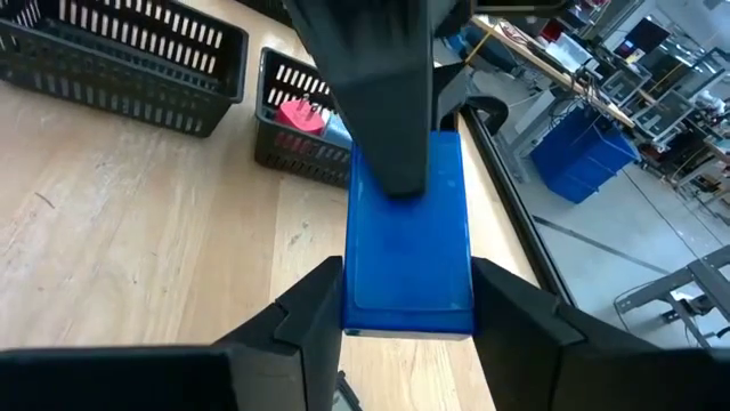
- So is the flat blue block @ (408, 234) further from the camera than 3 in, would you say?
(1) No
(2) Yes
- 2
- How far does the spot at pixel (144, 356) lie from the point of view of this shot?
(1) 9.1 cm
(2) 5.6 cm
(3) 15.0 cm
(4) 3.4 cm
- 4
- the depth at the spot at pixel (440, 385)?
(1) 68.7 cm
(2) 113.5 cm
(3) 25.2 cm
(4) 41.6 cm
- 3
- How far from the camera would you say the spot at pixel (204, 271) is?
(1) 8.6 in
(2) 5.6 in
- 1
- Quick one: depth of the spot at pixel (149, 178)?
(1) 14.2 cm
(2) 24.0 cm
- 2
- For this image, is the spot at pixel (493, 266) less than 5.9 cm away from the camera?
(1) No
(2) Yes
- 1
